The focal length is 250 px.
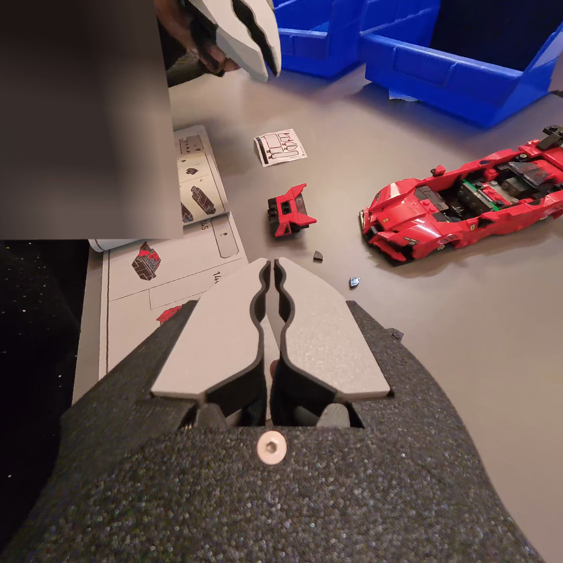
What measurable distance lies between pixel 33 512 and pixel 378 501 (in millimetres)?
62

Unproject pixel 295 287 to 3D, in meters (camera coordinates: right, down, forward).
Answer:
(0.006, 0.003, 0.103)

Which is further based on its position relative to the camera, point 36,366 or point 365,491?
point 36,366

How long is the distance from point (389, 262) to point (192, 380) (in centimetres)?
18.1

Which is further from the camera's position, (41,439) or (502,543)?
(41,439)

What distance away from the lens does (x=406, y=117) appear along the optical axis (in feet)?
1.013

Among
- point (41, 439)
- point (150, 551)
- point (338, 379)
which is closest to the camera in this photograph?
point (150, 551)

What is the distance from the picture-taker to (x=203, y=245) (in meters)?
0.225

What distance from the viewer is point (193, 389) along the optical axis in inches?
2.53

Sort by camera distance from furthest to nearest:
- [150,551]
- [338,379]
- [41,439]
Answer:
[41,439] → [338,379] → [150,551]

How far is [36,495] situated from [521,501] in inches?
10.77

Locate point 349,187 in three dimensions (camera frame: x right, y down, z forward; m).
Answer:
(0.069, -0.096, 0.253)

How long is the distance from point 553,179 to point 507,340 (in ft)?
0.462

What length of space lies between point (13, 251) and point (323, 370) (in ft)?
0.809

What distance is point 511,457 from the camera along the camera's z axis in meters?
0.135

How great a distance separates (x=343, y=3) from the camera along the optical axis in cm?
29.7

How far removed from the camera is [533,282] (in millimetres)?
184

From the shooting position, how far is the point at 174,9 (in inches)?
9.33

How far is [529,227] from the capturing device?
209mm

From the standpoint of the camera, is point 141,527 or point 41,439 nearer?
point 141,527

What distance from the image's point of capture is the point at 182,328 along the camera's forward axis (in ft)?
0.269

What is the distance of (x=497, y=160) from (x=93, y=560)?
0.311 m

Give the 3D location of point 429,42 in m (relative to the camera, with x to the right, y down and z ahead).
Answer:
(0.223, -0.363, 0.375)
